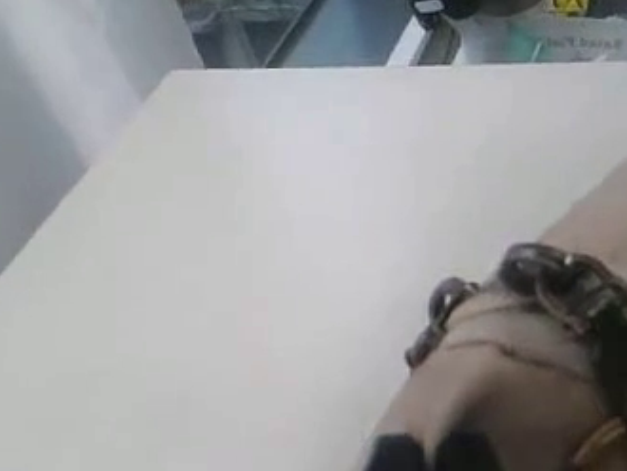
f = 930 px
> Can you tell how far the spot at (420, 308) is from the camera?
Depth: 40.7 centimetres.
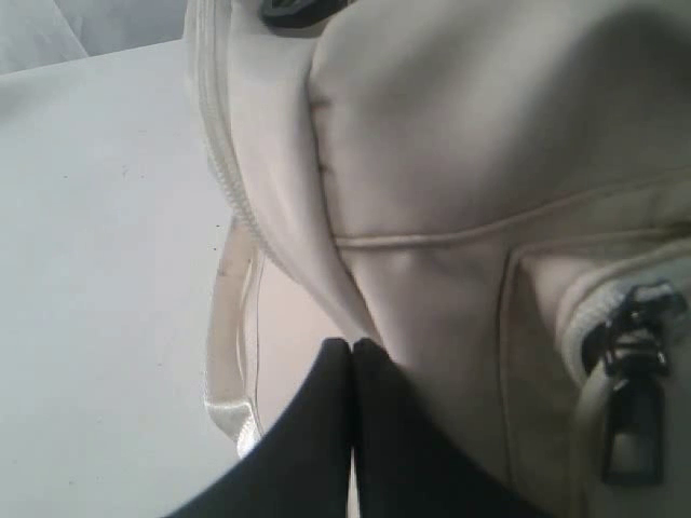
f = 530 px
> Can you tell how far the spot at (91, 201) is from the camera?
Depth: 42.6 centimetres.
